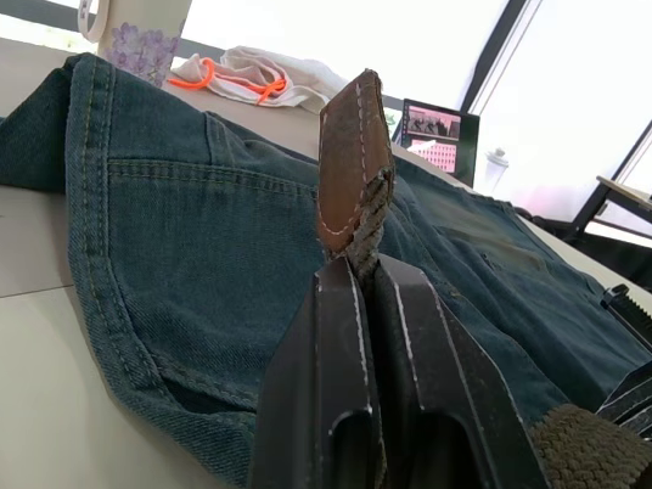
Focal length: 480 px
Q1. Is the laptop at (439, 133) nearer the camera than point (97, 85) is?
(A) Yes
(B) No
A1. B

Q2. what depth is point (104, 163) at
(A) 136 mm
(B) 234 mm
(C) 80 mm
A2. B

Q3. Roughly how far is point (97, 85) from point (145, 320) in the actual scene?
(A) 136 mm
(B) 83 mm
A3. A

